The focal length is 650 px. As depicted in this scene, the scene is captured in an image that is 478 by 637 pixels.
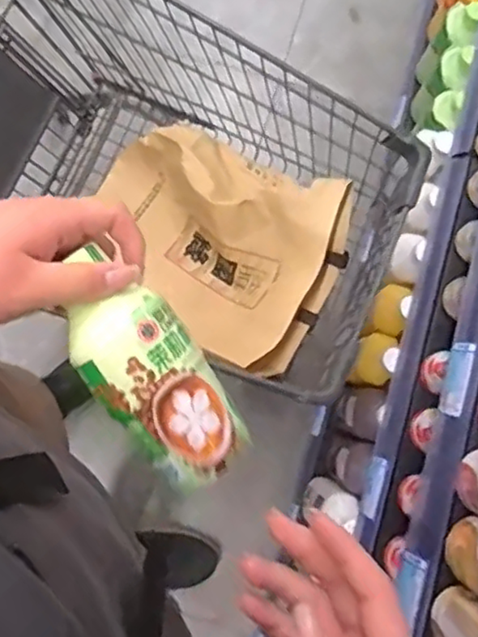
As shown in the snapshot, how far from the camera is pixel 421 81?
1.31 m

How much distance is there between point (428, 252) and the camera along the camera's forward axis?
1018mm

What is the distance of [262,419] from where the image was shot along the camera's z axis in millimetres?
1379

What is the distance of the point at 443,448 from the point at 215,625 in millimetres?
828

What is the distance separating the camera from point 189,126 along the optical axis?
3.339 ft

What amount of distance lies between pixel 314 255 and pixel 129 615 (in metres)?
0.60

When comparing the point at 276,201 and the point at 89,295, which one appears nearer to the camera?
the point at 89,295

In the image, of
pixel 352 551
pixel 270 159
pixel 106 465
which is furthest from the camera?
pixel 106 465

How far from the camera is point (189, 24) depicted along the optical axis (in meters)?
0.76

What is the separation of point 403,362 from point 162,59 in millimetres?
576

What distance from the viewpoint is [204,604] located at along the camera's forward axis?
138.7cm

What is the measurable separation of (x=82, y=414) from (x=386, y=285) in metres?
0.68

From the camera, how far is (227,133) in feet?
3.36

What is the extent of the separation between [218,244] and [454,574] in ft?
1.70

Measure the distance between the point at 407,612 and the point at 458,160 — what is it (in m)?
0.66

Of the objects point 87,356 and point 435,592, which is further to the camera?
point 435,592

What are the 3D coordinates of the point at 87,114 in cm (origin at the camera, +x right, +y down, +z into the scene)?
(-26.0, -35.2, 107.6)

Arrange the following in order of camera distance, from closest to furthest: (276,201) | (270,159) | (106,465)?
(276,201), (270,159), (106,465)

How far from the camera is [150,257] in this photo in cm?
101.9

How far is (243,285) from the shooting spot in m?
0.96

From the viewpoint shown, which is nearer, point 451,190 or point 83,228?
point 83,228

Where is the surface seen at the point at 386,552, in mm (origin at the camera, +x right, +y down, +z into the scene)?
(198, 309, 918)

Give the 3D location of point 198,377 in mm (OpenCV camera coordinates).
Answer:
(-24, 33, 390)
